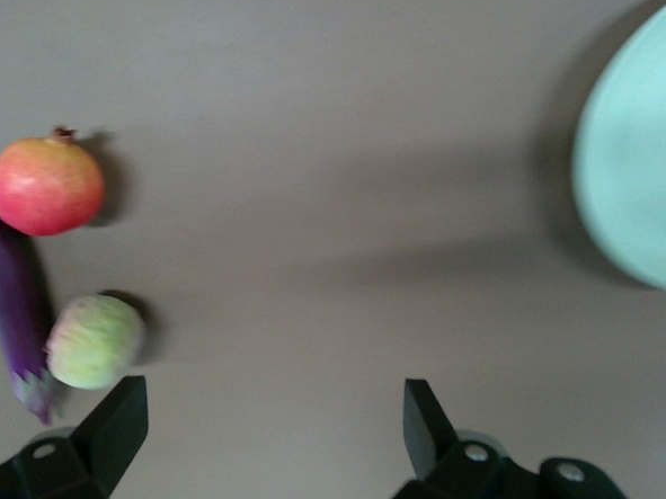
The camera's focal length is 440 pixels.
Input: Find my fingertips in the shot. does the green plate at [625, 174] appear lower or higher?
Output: higher
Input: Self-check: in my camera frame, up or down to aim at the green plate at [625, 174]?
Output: up
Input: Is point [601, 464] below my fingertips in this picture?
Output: yes
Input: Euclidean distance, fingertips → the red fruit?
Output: 247 millimeters
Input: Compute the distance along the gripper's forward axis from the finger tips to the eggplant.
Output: 214 millimeters
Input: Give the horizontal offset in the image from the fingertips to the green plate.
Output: 245 millimeters to the right
